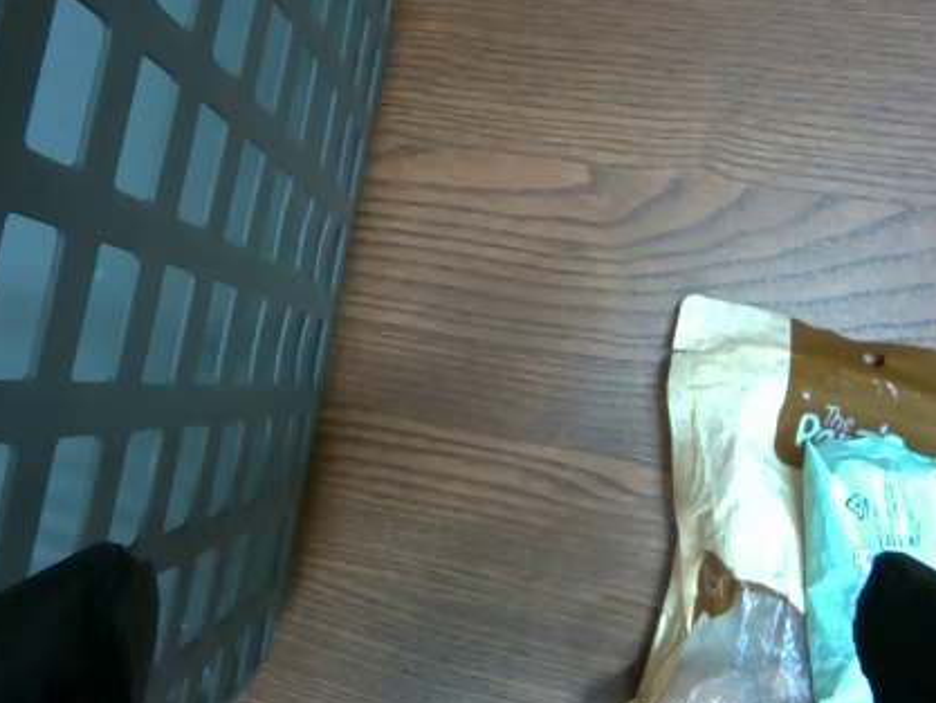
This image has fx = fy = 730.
How distant is the tan snack bag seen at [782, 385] from the gripper fingertips (centimeters)?
Answer:
approx 20.9 cm
